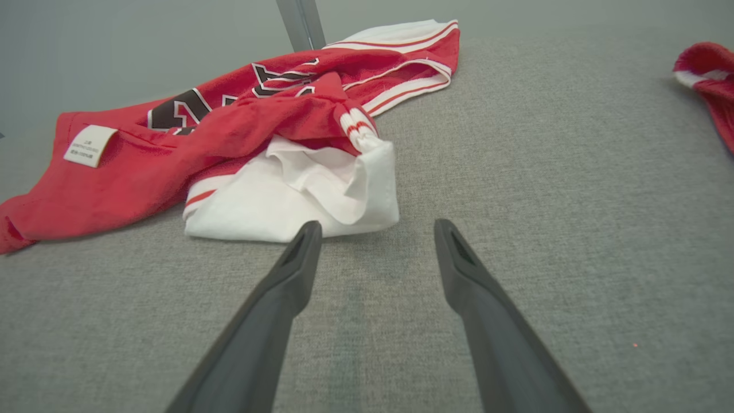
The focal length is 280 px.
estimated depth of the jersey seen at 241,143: 16.2 centimeters
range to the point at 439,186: 16.5 centimeters
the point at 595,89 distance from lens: 20.9 centimeters
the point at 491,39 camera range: 30.2 centimeters
